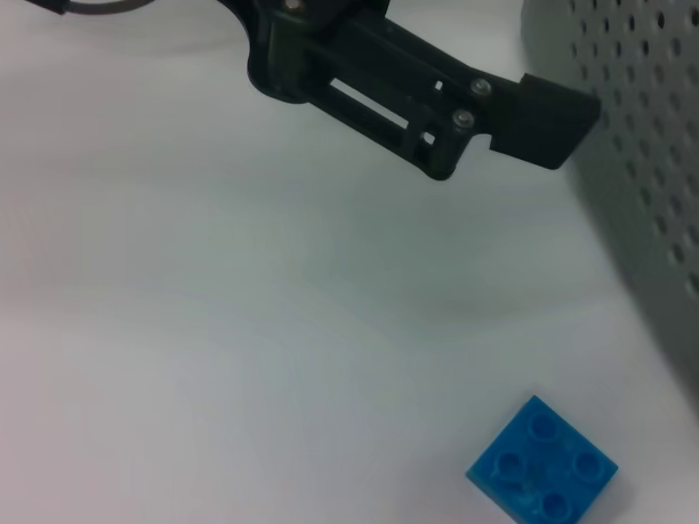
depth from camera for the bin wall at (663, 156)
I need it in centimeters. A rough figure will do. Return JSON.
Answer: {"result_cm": 21}
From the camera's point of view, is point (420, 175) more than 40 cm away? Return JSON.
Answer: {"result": false}
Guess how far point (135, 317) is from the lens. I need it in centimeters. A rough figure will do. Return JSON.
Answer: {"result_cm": 24}
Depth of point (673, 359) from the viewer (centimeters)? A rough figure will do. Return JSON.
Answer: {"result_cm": 24}
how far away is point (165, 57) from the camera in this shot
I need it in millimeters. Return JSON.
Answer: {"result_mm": 302}
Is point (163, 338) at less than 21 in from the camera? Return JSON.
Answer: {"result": true}
